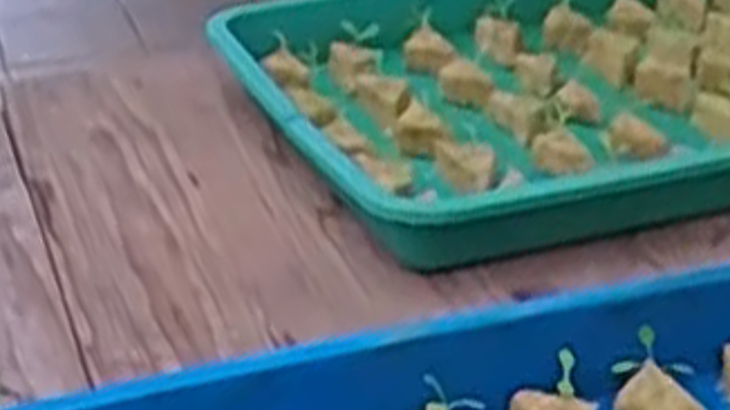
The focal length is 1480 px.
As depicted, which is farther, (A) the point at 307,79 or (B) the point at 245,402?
(A) the point at 307,79

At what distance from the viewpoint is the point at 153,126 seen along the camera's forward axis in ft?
2.83

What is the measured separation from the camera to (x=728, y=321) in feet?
1.99

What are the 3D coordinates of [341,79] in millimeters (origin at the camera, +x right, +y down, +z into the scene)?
(-14, -72, 867)

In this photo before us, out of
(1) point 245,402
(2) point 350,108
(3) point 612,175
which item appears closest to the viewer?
(1) point 245,402

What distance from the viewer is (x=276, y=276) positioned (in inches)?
27.87

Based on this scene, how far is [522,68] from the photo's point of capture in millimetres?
897

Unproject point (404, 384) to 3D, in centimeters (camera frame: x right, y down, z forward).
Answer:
(1.5, 7.0, 57.5)

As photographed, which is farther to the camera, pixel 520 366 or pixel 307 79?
pixel 307 79

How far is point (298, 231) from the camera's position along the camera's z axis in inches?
29.26

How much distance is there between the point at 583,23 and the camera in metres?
0.94

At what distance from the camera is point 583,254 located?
725 millimetres

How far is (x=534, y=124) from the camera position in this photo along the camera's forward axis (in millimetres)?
816

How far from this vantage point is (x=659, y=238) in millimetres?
738

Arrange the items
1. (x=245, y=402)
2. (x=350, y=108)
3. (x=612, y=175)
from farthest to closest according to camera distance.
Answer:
(x=350, y=108) → (x=612, y=175) → (x=245, y=402)

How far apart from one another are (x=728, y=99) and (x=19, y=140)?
15.97 inches

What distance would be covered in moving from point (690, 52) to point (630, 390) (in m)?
0.37

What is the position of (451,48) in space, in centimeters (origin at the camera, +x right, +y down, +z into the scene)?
(5.3, -9.7, 92.9)

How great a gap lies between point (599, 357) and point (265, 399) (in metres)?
0.13

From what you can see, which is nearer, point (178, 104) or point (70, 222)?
point (70, 222)

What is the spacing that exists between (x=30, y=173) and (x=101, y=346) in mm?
197

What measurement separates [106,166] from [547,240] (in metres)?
0.25

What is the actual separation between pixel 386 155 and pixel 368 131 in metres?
0.02
